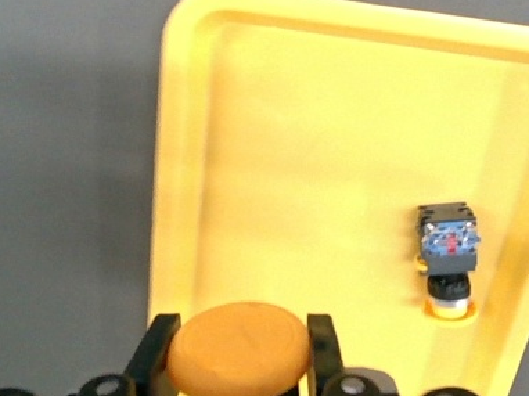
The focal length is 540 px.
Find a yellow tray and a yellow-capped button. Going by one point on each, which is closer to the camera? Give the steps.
Yellow tray: at (316, 118), depth ≈ 35.7 cm
Yellow-capped button: at (240, 353), depth ≈ 12.8 cm
Depths: 12.8 < 35.7
Answer: yellow-capped button
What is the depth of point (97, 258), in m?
0.41
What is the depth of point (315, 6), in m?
0.31
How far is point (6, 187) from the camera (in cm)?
39.7
